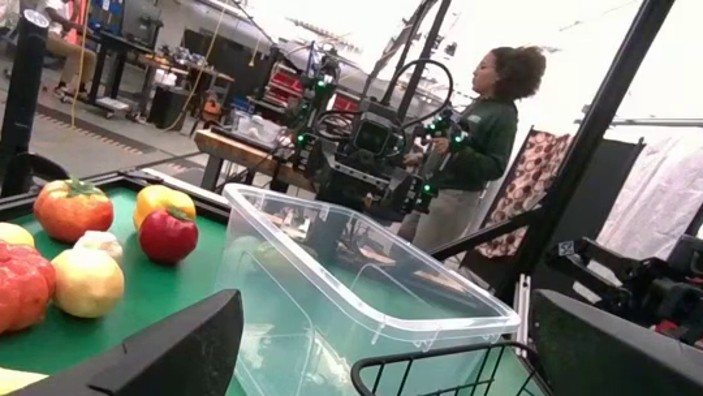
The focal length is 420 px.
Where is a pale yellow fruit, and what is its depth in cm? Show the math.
Location: (87, 271)
Edge pixels: (87, 249), (87, 317)
Size in the image = 317 − 249 = 68 px
Real size ≈ 6.2 cm
Distance = focal length × real size / size in the image = 420 × 6.2 / 68 = 38.3 cm
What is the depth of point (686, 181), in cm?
237.8
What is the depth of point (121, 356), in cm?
6.9
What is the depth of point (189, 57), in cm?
525.2
